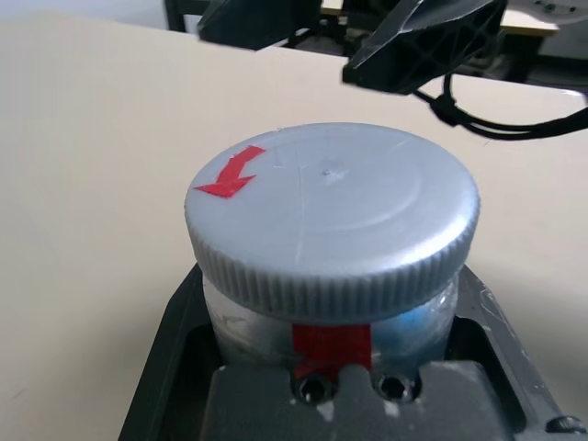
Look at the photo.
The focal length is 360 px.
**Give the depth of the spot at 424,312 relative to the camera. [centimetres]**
7.1

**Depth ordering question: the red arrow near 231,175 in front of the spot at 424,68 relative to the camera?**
yes

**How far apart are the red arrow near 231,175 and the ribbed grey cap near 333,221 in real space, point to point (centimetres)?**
2.7

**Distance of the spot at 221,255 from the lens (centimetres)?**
6.3

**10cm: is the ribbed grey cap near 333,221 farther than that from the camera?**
no

